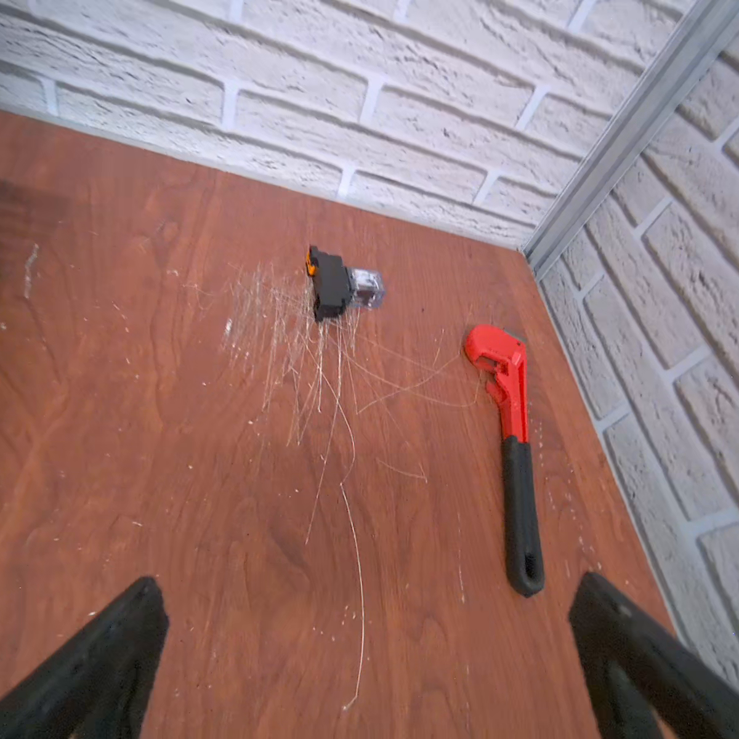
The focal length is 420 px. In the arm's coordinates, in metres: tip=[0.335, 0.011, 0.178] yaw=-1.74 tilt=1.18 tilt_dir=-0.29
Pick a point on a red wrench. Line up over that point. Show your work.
Red wrench: at (512, 410)
Where the gripper would land: (285, 679)
Offset right in the picture ≈ 0.169 m
Offset up in the picture ≈ 0.185 m
Picture right, in the arm's axes = (cos(yaw), sin(yaw)) = (cos(-1.74), sin(-1.74)) = (-0.168, -0.986)
Picture up, in the arm's axes = (-sin(yaw), cos(yaw)) = (0.986, -0.168)
Move = offset right * picture right + offset up * picture up = 0.169 * (-0.168, -0.986) + 0.185 * (0.986, -0.168) = (0.154, -0.198) m
New position = tip + move = (0.335, 0.011) + (0.154, -0.198) = (0.489, -0.187) m
Distance to move = sqrt(0.154^2 + (-0.198)^2) = 0.251 m
Lined up before moving (within 0.02 m)? 0.251 >= 0.02, so no
